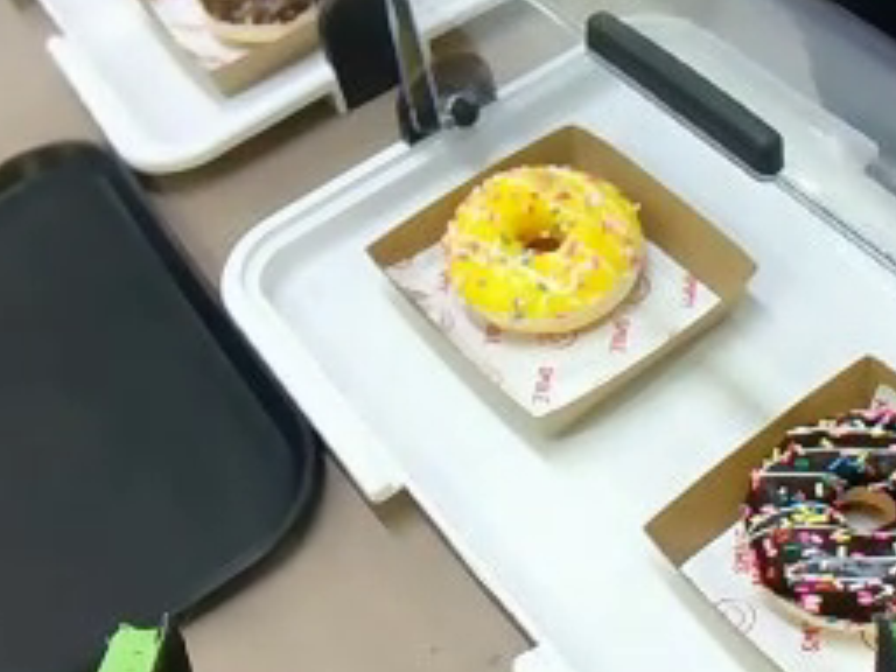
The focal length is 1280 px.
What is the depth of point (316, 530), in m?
0.553
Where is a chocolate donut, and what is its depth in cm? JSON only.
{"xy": [841, 568], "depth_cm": 46.1}
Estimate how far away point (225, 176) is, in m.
0.697
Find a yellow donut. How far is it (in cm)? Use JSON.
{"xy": [547, 239], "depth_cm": 58.3}
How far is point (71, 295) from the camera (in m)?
0.642
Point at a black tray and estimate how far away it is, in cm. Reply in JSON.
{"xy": [33, 449], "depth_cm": 57.8}
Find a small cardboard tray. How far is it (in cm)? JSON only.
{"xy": [694, 281], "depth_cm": 58.9}
